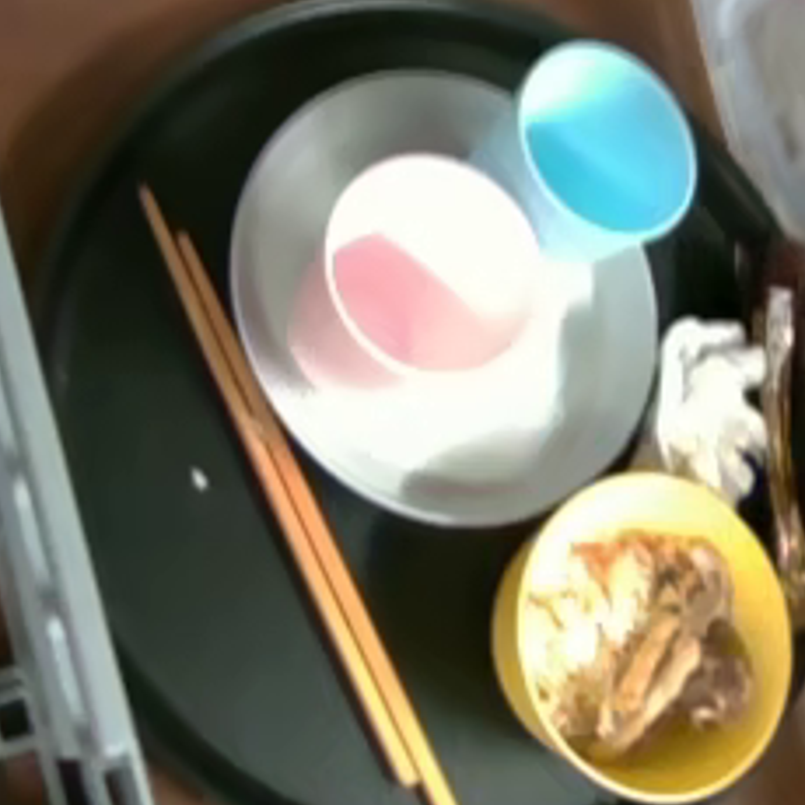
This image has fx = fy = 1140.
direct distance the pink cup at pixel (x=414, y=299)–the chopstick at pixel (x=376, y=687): 0.14 m.
